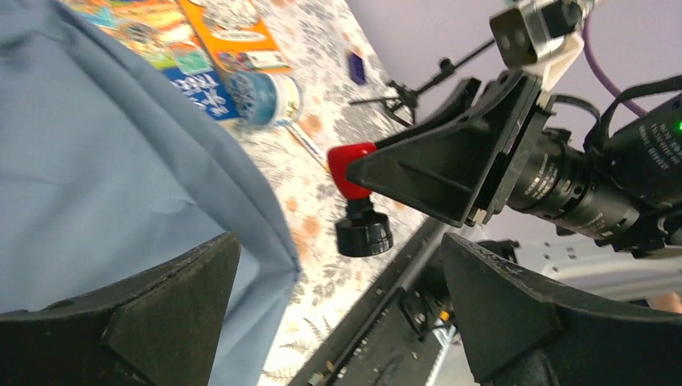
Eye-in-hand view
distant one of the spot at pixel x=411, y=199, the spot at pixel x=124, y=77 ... The spot at pixel x=124, y=77.
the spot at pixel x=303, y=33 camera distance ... 60 centimeters.
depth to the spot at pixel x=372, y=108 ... 67 centimeters.
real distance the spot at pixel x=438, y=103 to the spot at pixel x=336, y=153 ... 61 centimeters.
